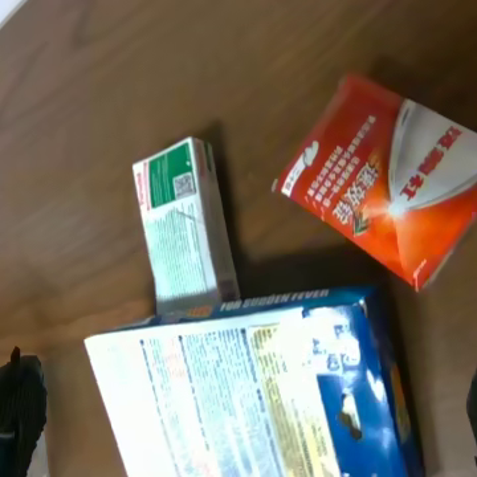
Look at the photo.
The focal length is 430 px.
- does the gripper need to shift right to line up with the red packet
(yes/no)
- yes
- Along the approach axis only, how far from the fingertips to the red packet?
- about 11.2 centimeters
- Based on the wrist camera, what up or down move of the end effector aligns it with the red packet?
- up by 1.8 centimeters
